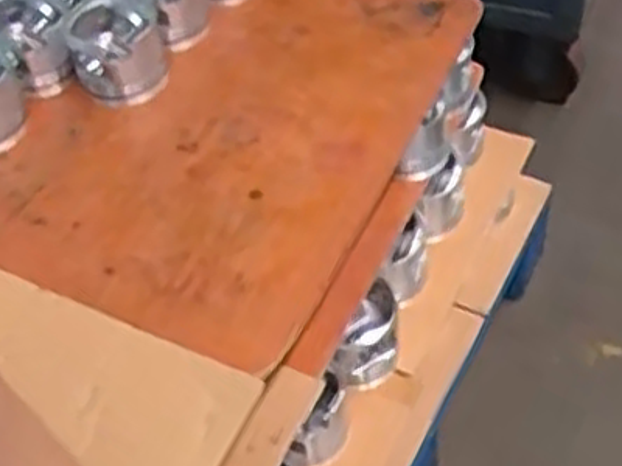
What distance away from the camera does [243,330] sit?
1046mm

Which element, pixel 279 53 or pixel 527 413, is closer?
pixel 279 53

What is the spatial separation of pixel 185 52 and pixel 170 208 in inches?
11.45

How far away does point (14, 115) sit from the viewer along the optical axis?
1.279m

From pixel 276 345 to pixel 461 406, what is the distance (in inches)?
23.65

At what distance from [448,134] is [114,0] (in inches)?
18.25

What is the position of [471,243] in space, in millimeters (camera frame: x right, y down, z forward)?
(232, 15, 1464)

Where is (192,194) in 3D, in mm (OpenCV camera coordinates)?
(-137, -44, 1187)

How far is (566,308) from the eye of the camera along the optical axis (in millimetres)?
1653

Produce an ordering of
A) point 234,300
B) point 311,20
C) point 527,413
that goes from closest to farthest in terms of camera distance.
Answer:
point 234,300, point 311,20, point 527,413

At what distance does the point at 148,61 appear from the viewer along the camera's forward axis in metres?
1.273

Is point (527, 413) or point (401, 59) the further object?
point (527, 413)

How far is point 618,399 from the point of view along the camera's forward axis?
1487mm

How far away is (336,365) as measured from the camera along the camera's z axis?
113.6cm

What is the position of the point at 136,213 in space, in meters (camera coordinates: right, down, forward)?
(-0.198, -0.022, 1.173)

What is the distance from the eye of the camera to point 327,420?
112.2 cm

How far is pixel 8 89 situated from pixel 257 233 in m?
0.384

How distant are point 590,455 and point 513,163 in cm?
43.7

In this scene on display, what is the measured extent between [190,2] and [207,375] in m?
0.564

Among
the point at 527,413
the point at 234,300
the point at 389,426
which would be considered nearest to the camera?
the point at 234,300

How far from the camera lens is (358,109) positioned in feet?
4.061

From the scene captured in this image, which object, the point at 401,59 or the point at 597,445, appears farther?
the point at 597,445

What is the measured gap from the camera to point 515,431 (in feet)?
4.946
